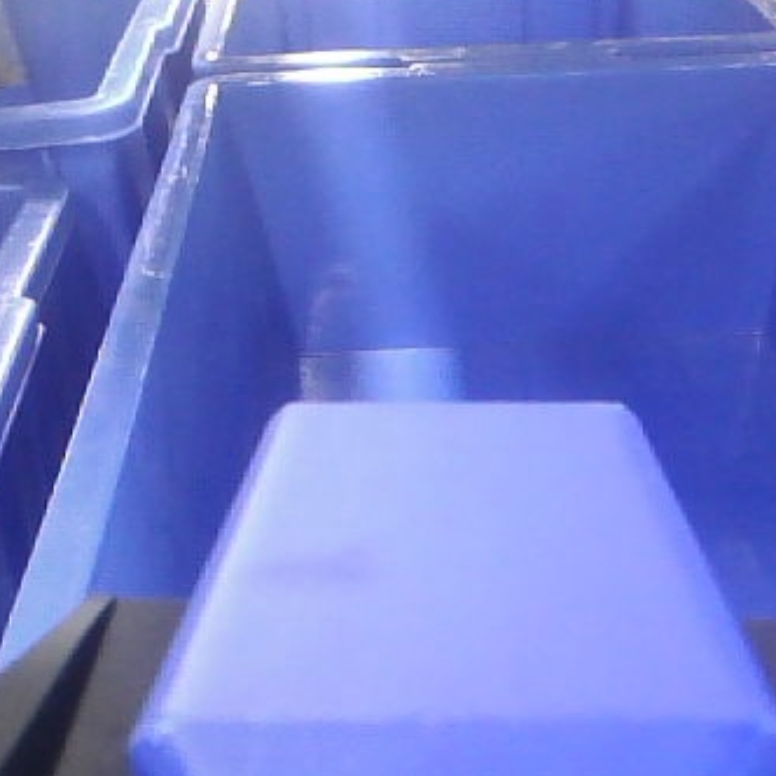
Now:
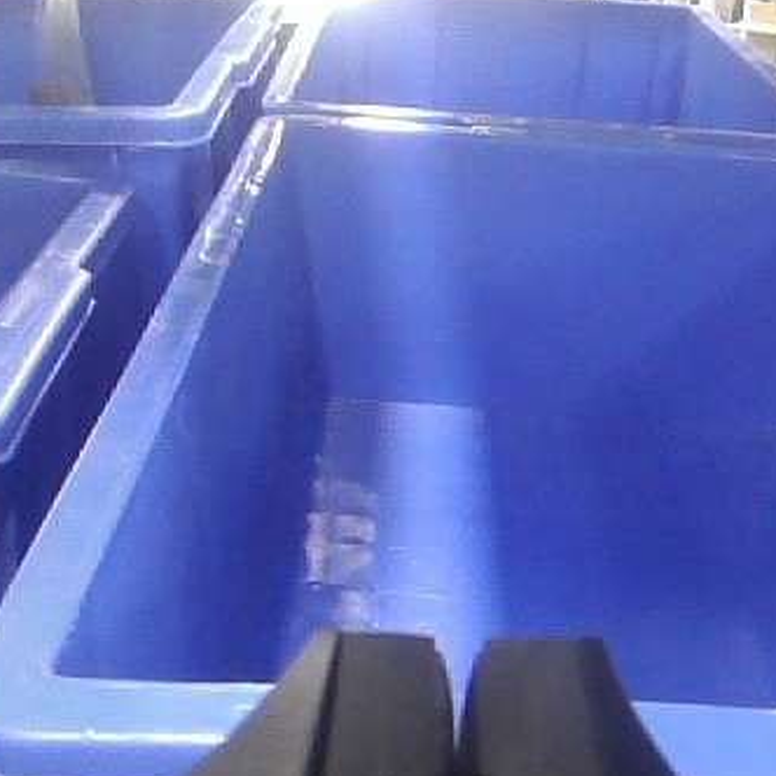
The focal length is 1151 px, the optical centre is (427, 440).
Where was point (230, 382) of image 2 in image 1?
[190, 392]
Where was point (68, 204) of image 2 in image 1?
[5, 217]
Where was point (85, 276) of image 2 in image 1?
[29, 306]
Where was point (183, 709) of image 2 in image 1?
out of view
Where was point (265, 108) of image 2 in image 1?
[196, 70]
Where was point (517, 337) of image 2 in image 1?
[481, 274]
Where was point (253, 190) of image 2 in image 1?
[191, 178]
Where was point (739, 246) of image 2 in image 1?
[695, 158]
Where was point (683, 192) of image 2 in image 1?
[633, 110]
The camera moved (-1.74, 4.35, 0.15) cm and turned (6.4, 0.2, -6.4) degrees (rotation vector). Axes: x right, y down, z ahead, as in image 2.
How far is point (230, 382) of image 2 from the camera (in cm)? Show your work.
Match in image 1: (190, 392)
Lens distortion: small
Without the rotation = (190, 392) rotated by (-6.4, -0.2, 6.4) degrees = (185, 494)
Disparity in y = 494 - 382 = 112 px
Pixels from centre = 494 - 440 = 54 px
Depth = (focal length · move down - pixels from centre · move ahead) / disparity = (1151 · 4.35 - 54 · 0.15) / 112 = (5006.85 - 8.1) / 112 = 4998.75 / 112 = 44.6 cm
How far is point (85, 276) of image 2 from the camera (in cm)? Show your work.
Match in image 1: (29, 306)
Lens distortion: small
Without the rotation = (29, 306) rotated by (-6.4, -0.2, 6.4) degrees = (38, 392)
Disparity in y = 392 - 276 = 116 px
Pixels from centre = 392 - 440 = -48 px
Depth = (focal length · move down - pixels from centre · move ahead) / disparity = (1151 · 4.35 - (-48) · 0.15) / 116 = (5006.85 - (-7.2)) / 116 = 5014.05 / 116 = 43.2 cm
